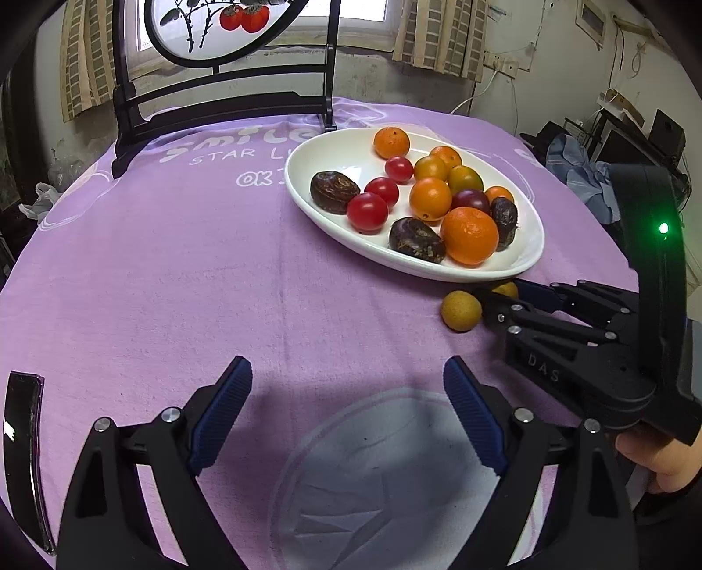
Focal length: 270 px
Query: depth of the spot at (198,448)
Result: 2.4 inches
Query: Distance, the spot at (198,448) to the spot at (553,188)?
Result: 20.5 inches
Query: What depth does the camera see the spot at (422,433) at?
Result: 5.0 inches
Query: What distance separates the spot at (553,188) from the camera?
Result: 13.0 inches
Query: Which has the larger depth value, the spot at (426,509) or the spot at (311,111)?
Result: the spot at (311,111)
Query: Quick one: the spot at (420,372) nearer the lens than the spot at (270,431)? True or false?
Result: false
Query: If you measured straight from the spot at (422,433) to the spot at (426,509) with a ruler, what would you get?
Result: 1.7 inches
